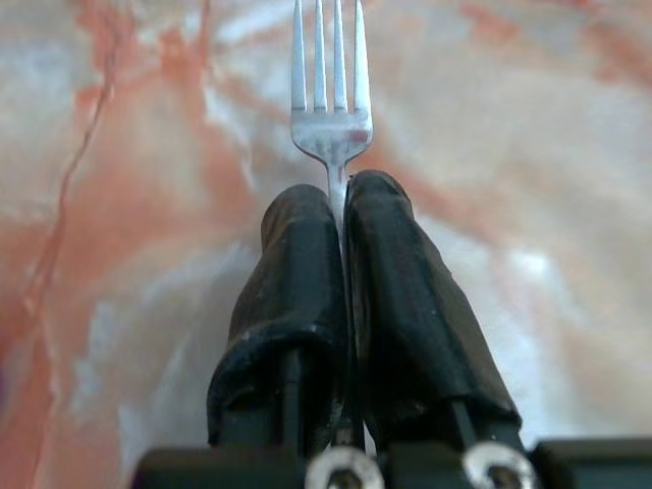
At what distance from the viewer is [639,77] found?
202 mm

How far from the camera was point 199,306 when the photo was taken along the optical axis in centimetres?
12.1

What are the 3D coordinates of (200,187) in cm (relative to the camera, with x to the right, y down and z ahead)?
(-4.6, -1.9, 15.0)

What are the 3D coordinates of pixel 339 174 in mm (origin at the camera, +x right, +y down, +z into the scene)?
(4, -19, 119)

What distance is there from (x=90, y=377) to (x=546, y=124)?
19.2cm

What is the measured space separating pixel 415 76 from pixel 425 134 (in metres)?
0.045

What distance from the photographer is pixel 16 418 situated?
0.333 feet

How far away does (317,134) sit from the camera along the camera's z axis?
0.124m

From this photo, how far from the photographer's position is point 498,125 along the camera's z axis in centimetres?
17.4

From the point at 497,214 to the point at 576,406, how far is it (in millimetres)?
64

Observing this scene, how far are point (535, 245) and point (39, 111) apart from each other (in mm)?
205

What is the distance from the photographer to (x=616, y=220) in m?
0.143

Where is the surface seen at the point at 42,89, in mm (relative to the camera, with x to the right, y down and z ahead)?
(-129, -69, 186)

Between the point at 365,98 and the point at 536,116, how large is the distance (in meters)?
0.095

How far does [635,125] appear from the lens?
17.8cm

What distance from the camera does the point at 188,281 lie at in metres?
0.126

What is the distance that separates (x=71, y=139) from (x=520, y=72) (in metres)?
0.206

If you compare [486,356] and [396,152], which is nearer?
[486,356]

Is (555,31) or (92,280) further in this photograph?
(555,31)

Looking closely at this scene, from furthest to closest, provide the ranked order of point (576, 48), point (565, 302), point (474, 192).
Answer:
1. point (576, 48)
2. point (474, 192)
3. point (565, 302)

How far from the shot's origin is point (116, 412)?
104mm

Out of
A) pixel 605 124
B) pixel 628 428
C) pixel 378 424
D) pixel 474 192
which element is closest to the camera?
pixel 378 424

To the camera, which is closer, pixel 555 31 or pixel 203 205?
pixel 203 205
